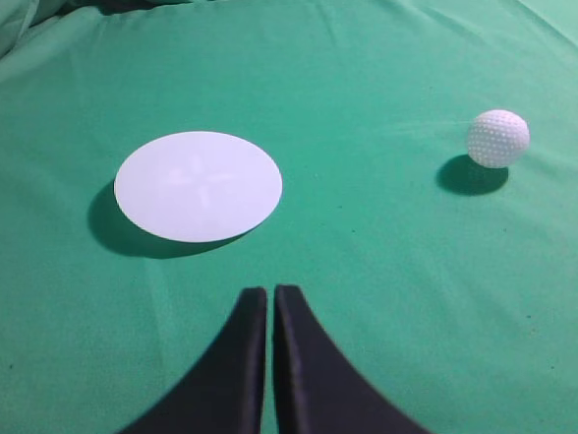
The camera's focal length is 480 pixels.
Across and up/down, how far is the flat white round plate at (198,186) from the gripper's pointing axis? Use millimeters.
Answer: 50 to the left and 44 down
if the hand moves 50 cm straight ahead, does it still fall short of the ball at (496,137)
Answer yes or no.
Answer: No.
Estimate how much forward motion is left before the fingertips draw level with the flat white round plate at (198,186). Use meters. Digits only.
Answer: 0.22
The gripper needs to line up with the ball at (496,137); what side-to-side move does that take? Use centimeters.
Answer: 15 to the right
